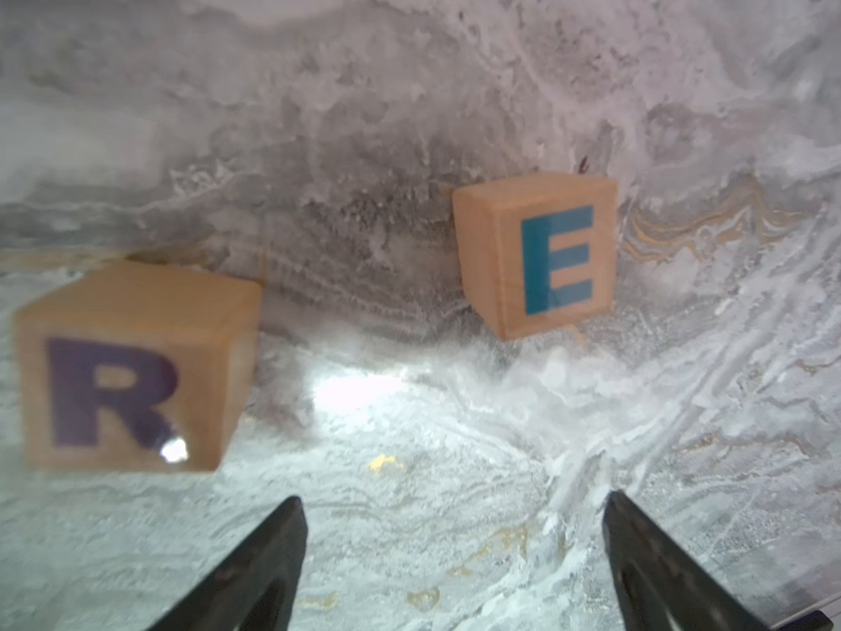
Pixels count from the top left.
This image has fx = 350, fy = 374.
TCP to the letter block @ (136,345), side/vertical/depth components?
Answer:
Left by 5.5cm, up by 5.6cm, back by 1.1cm.
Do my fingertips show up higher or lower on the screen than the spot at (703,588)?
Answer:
Higher.
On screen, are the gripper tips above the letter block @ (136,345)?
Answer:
No.
